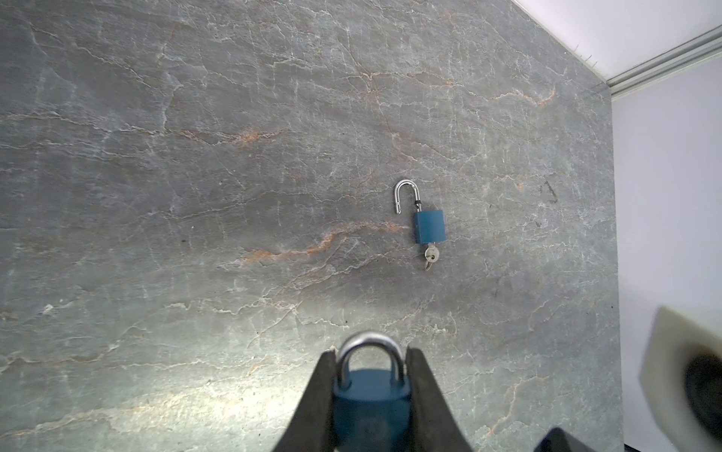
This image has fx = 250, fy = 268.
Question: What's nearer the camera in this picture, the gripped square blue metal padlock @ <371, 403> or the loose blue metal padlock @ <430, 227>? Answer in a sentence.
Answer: The gripped square blue metal padlock sits closer.

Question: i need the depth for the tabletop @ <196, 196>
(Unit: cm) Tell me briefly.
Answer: Roughly 20.8cm.

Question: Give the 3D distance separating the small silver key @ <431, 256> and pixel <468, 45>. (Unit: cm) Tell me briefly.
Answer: About 29.9cm apart.

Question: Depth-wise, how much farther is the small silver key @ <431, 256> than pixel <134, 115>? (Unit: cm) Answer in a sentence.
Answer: My estimate is 10.4cm.

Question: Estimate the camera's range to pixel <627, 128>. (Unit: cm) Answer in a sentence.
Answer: It's about 54.9cm away.

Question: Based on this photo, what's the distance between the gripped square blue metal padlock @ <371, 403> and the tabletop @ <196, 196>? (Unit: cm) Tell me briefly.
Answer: Somewhere around 20.9cm.

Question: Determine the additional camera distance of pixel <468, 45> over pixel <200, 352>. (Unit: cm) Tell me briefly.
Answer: Around 17.4cm deeper.

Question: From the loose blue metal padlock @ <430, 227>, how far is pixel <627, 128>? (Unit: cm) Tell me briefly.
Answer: Around 59.0cm.

